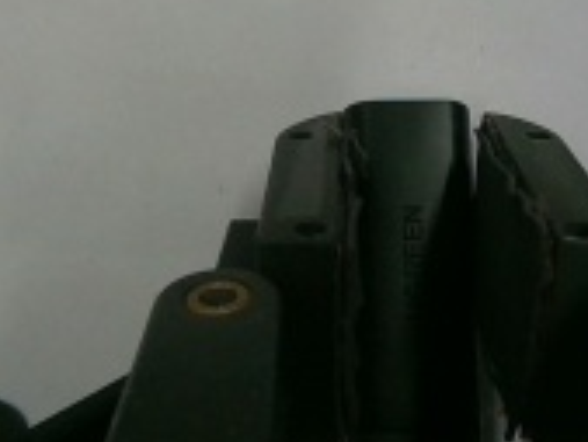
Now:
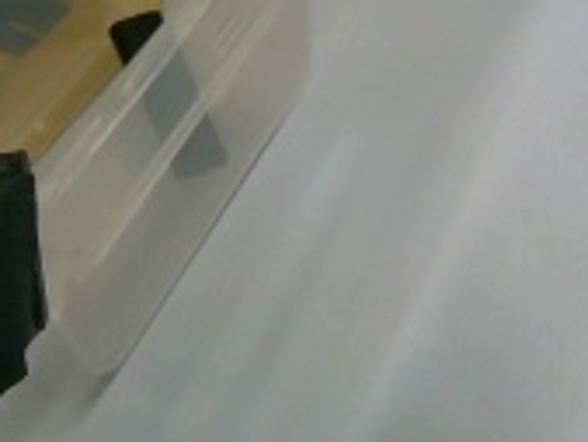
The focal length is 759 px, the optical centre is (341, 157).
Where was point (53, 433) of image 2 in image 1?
out of view
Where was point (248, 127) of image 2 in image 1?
out of view
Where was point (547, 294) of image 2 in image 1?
[82, 14]
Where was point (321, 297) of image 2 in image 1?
out of view
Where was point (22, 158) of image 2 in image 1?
on the gripper
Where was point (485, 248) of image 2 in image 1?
out of view
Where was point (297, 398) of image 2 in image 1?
out of view
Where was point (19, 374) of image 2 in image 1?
on the gripper
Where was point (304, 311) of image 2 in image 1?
out of view
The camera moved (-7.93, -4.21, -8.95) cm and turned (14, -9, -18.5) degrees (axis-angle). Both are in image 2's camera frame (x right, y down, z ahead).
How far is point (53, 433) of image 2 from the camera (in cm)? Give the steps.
Match in image 1: out of view, so can't triangulate
Depth by eye ~ 20.0 cm
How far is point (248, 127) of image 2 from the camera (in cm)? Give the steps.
Match in image 1: out of view, so can't triangulate
Depth by eye ~ 23.3 cm
